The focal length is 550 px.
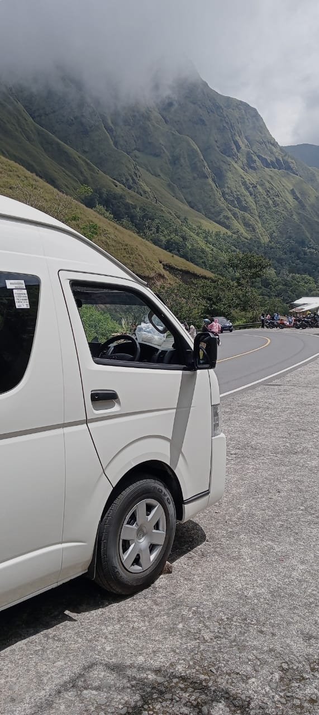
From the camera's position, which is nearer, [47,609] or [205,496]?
[47,609]

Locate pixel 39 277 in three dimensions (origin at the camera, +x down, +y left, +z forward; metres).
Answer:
(-0.42, 0.62, 2.84)

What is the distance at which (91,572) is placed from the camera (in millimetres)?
3180

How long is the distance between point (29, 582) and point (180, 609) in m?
1.02

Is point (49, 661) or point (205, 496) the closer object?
point (49, 661)

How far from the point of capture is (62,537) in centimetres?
290

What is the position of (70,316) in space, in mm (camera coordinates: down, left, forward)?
(-222, 484, 2971)

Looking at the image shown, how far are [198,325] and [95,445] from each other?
59.4 meters

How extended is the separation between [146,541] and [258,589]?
820mm

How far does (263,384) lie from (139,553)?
1060 cm

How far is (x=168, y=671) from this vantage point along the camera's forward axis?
2.72 meters

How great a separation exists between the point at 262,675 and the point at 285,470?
3.66m

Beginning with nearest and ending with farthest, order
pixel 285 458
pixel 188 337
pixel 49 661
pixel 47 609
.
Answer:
pixel 49 661
pixel 47 609
pixel 188 337
pixel 285 458

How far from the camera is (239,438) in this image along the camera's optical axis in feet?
25.5

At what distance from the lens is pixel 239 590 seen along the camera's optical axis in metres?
3.54

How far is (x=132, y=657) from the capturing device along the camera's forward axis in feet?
9.28

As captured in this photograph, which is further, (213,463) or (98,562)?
(213,463)

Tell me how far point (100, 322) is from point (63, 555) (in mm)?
1595

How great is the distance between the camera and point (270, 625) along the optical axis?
3.15 m

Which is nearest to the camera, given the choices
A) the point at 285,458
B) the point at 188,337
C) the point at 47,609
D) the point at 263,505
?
the point at 47,609

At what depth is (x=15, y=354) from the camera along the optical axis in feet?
8.79

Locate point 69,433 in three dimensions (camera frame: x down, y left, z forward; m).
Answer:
(0.40, 0.47, 2.87)

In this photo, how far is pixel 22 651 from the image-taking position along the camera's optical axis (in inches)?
112
